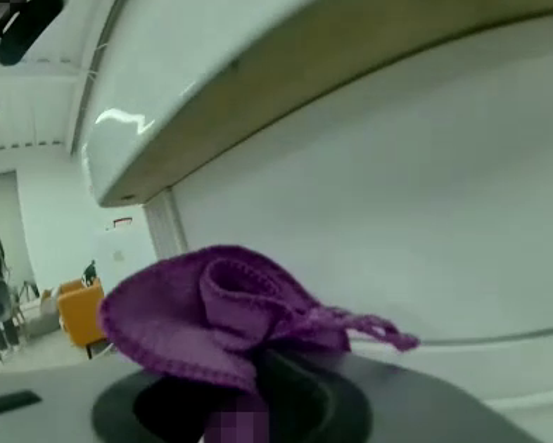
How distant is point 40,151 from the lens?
207.1 centimetres

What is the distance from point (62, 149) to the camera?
236.5 cm

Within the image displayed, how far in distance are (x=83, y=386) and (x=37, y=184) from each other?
413.0 cm

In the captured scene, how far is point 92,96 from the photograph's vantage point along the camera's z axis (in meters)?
1.692

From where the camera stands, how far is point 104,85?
143.2 cm

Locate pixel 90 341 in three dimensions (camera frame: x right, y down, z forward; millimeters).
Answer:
(-1257, 853, 996)

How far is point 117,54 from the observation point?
46.98 inches

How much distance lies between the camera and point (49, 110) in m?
1.700

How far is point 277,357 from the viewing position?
74 millimetres

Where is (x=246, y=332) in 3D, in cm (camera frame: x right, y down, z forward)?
(-1.1, 4.8, 8.4)

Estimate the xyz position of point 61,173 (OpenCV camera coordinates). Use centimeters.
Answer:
(-339.7, -82.8, 229.6)

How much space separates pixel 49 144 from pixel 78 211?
1403 millimetres

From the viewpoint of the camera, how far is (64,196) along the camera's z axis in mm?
2270

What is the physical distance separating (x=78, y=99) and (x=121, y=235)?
96.28 inches

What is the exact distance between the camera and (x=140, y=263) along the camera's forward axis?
954mm

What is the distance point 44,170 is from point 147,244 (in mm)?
3272
